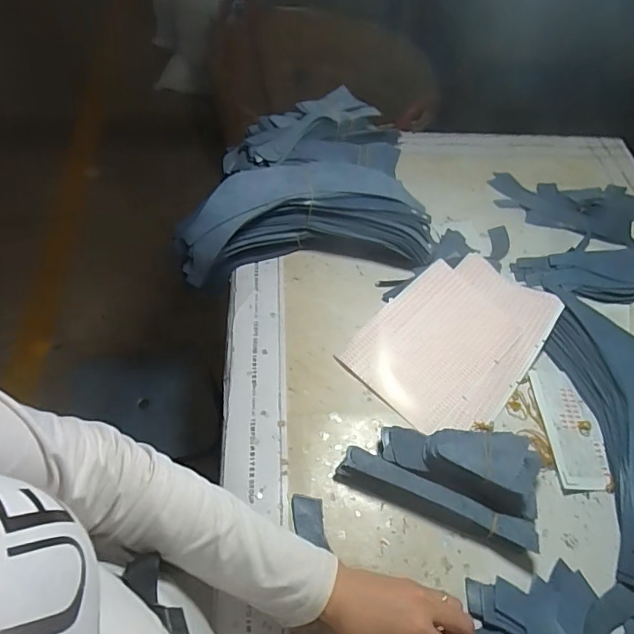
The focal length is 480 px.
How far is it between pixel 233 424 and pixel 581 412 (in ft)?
1.348

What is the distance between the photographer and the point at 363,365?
58.6cm

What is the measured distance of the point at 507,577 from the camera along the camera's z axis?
453mm

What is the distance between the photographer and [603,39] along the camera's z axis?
1563mm

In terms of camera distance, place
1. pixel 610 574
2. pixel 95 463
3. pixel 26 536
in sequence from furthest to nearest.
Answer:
pixel 610 574 > pixel 95 463 > pixel 26 536

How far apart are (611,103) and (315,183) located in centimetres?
152.9

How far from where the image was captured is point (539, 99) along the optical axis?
1596 mm

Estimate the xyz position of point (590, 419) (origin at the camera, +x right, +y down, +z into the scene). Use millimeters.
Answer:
(325, 122, 551)

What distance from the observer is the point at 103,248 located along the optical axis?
1.869 m

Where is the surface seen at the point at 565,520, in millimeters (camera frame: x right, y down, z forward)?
(263, 215, 490)

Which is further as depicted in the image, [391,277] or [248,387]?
[391,277]

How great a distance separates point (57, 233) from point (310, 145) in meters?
1.487

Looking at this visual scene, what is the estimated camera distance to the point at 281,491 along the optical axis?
0.502 meters

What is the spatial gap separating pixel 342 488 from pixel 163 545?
196 mm

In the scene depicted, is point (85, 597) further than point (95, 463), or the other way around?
point (95, 463)

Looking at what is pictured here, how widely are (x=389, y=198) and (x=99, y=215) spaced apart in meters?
1.508

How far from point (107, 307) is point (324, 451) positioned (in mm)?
1577

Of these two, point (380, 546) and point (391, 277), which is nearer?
point (380, 546)

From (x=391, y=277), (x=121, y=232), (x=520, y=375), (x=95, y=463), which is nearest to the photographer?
(x=95, y=463)

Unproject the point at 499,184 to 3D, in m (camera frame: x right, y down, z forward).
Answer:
(0.310, -0.224, 0.802)

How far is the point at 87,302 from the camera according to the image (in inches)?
76.71

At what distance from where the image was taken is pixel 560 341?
595 mm

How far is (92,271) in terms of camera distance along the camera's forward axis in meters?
1.910
